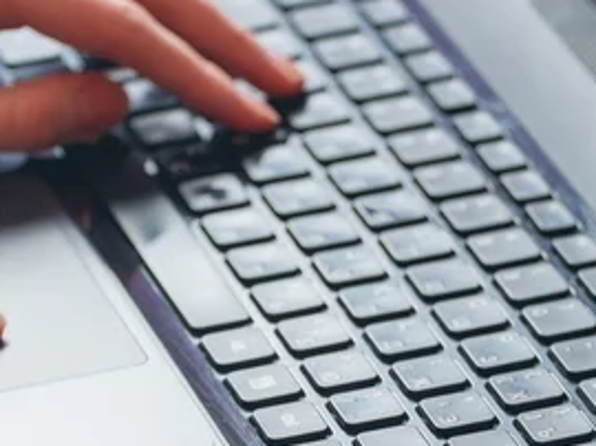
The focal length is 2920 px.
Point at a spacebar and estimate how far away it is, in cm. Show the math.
Position in the image: (171, 252)
Edges: (111, 173), (228, 327)
Size in pixels = √((228 − 111)² + (327 − 173)²) = 193 px
Actual size ≈ 5.2 cm
Depth = focal length × actual size ÷ size in pixels = 2920 × 5.2 ÷ 193 = 78.7 cm
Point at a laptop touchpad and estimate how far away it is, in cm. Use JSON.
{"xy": [3, 274], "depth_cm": 77.5}
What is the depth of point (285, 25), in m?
0.869
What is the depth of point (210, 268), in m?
0.773
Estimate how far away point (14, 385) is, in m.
0.735
